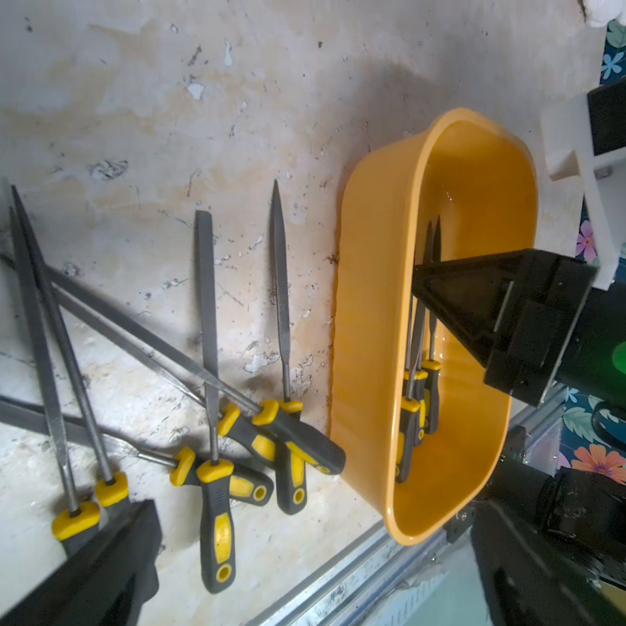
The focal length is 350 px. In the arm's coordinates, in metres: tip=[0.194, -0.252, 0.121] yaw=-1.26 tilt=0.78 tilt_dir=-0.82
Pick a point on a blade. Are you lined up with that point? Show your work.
Blade: pixel (277, 201)
Where the gripper would land if it went straight down: (173, 397)
Gap right in the image ≈ 0.060 m
Gap up in the image ≈ 0.093 m
Image right, in the arm's axes = (cos(yaw), sin(yaw)) = (cos(-1.26), sin(-1.26)) = (0.306, -0.952)
Image up, in the arm's axes = (-sin(yaw), cos(yaw)) = (0.952, 0.306)
Move = gap right · image right + gap up · image up = 0.060 · (0.306, -0.952) + 0.093 · (0.952, 0.306) = (0.107, -0.029) m
Goal = tip + move = (0.194, -0.252) + (0.107, -0.029) = (0.301, -0.281) m
Length of the move = √(0.107² + (-0.029)²) = 0.111 m
Lined up (within 0.02 m)? 0.111 ≥ 0.02, so no
